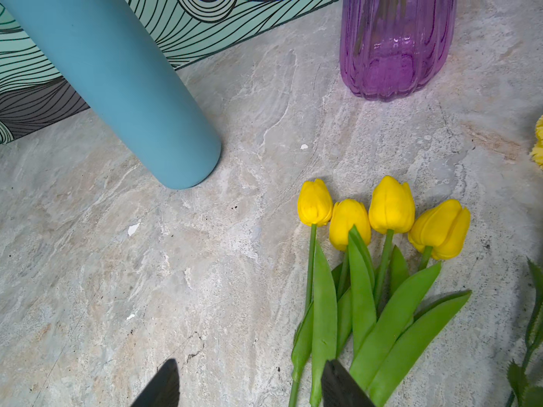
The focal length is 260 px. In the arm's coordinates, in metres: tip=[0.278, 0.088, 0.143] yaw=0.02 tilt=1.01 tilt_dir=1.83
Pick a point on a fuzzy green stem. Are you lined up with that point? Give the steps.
Fuzzy green stem: pixel (315, 406)
Going straight down, the gripper lands at: (309, 378)
Gap right in the image ≈ 0.005 m
Gap up in the image ≈ -0.018 m
Image right, in the arm's axes = (cos(yaw), sin(yaw)) = (cos(0.02), sin(0.02)) = (1.000, 0.020)
Image up, in the arm's axes = (-sin(yaw), cos(yaw)) = (-0.020, 1.000)
Move = gap right × image right + gap up × image up = 0.005 × (1.000, 0.020) + (-0.018) × (-0.020, 1.000) = (0.005, -0.018) m
Goal = tip + move = (0.278, 0.088) + (0.005, -0.018) = (0.283, 0.070) m
Distance to move = √(0.005² + (-0.018)²) = 0.019 m
Lined up (within 0.02 m)? 0.019 < 0.02, so yes
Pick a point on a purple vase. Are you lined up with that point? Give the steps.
Purple vase: pixel (395, 34)
Going straight down, the gripper lands at: (309, 378)
Gap right in the image ≈ 0.119 m
Gap up in the image ≈ 0.263 m
Image right, in the arm's axes = (cos(yaw), sin(yaw)) = (cos(0.02), sin(0.02)) = (1.000, 0.020)
Image up, in the arm's axes = (-sin(yaw), cos(yaw)) = (-0.020, 1.000)
Move = gap right × image right + gap up × image up = 0.119 × (1.000, 0.020) + 0.263 × (-0.020, 1.000) = (0.114, 0.265) m
Goal = tip + move = (0.278, 0.088) + (0.114, 0.265) = (0.392, 0.353) m
Distance to move = √(0.114² + 0.265²) = 0.288 m
Lined up (within 0.02 m)? 0.288 ≥ 0.02, so no
